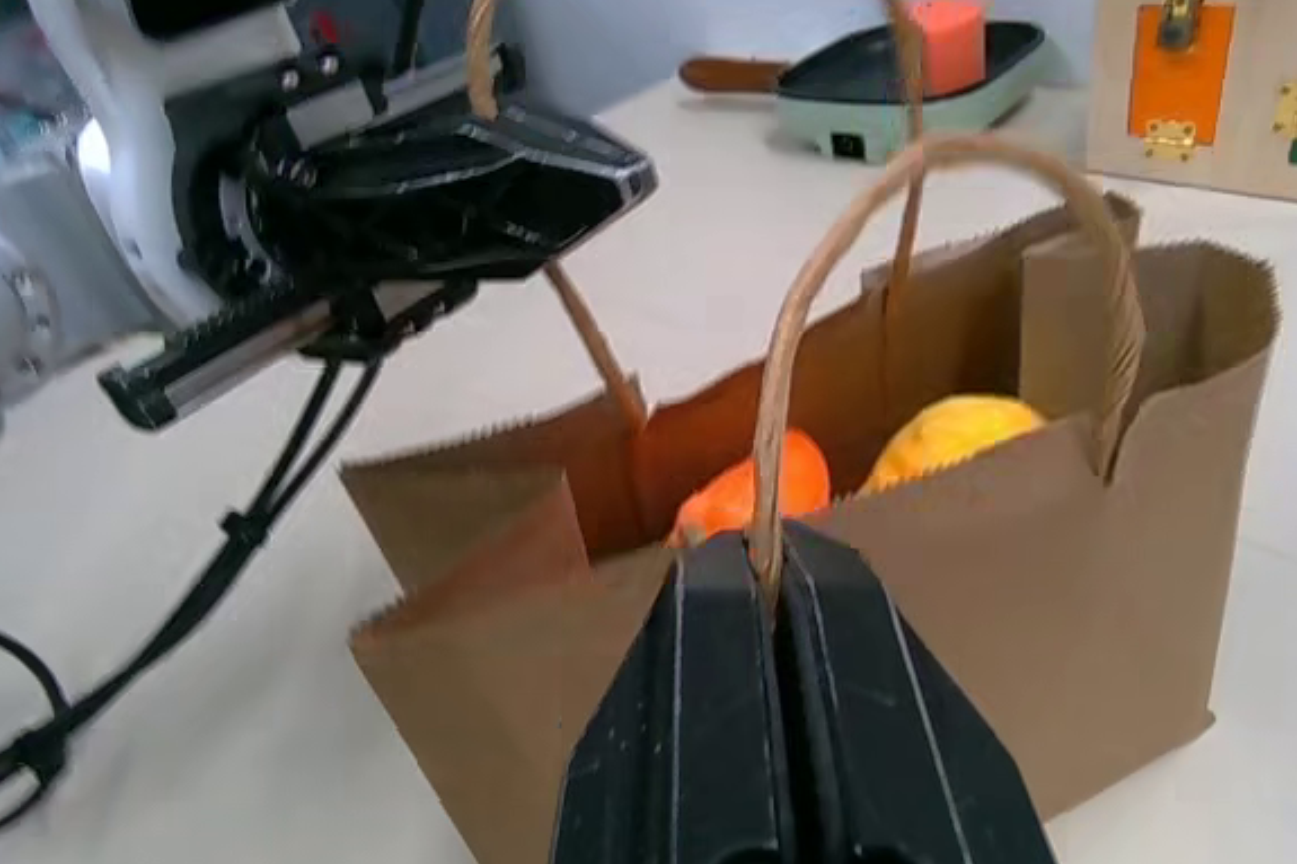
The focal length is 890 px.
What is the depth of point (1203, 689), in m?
0.23
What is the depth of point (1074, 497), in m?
0.18
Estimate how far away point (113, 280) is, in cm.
21.8
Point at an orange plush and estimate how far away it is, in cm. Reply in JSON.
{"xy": [718, 508], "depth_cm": 23.6}
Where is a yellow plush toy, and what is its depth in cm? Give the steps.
Position in the image: (955, 429)
Edges: (875, 465), (1017, 401)
Apparent span = sqrt((1017 - 875)**2 + (465 - 401)**2) = 156 px
Actual span ~ 4.1 cm
Depth = focal length * actual span / apparent span = 890 * 4.1 / 156 = 23.4 cm
